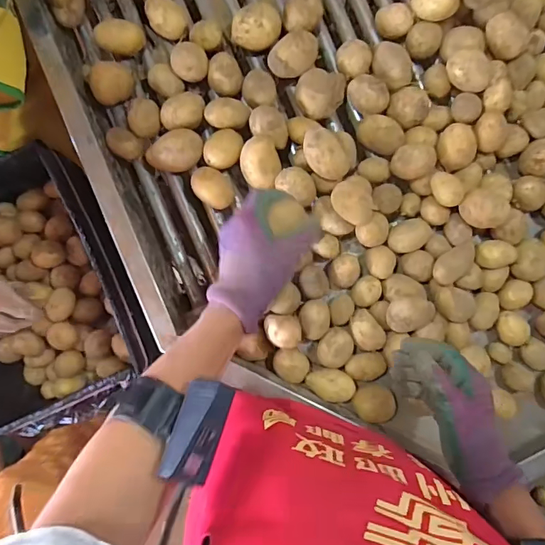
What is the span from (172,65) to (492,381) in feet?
1.815

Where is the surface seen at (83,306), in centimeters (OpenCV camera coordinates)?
(-32.9, 5.7, 78.4)

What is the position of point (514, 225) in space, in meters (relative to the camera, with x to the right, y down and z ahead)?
(0.288, -0.057, 0.515)

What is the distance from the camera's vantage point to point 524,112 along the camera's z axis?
1.691 ft

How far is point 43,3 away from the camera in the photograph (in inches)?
20.12

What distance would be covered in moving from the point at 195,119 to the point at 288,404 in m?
0.343

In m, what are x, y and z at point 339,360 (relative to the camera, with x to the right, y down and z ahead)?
(0.080, 0.102, 0.525)

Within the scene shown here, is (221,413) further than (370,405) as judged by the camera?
No

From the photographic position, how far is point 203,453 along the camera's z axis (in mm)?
314

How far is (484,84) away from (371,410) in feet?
1.295

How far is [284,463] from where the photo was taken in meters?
0.327

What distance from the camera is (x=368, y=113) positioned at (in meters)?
0.522

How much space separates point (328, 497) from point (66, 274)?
0.662 m

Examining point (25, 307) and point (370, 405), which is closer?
point (370, 405)

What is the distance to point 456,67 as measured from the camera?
493mm

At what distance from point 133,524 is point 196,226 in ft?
1.110

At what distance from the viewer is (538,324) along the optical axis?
0.547 meters

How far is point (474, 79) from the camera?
48.6 centimetres

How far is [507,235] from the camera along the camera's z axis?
518mm

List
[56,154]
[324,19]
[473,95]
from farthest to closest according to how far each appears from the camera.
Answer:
[56,154], [324,19], [473,95]

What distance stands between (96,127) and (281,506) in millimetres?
451

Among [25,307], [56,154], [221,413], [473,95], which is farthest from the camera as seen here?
[56,154]

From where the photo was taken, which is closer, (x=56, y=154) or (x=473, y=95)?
(x=473, y=95)
